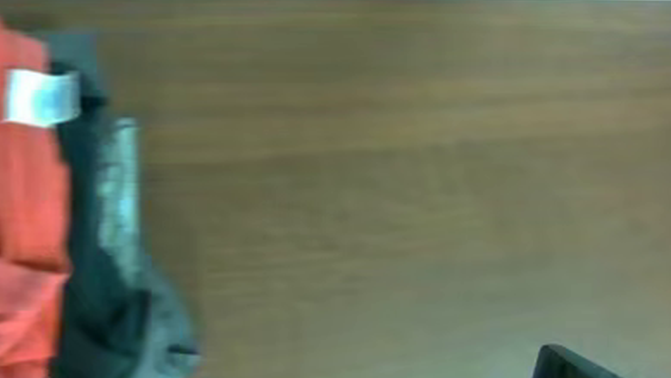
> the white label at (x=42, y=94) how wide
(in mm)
Maybe 38 millimetres.
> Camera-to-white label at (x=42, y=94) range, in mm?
Looks like 305 millimetres.
